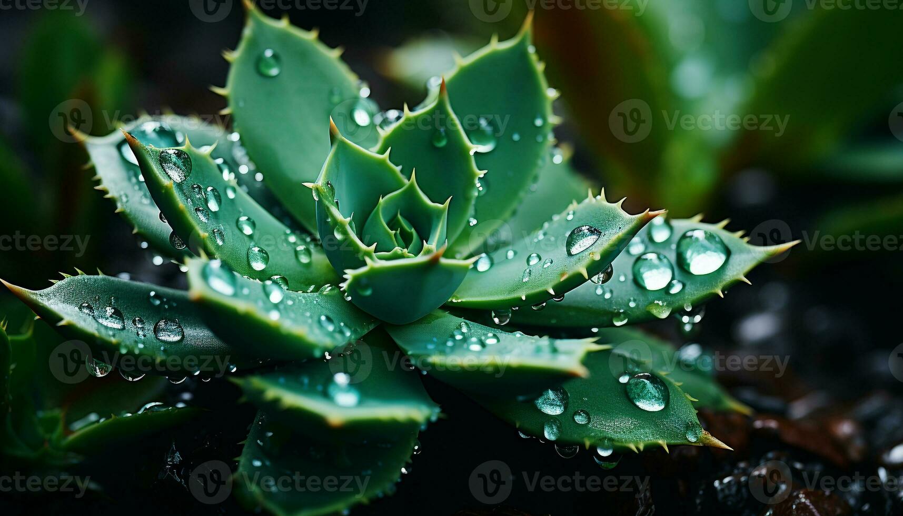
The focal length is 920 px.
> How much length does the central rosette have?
1.3 in
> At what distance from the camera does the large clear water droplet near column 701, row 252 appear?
6.1 in
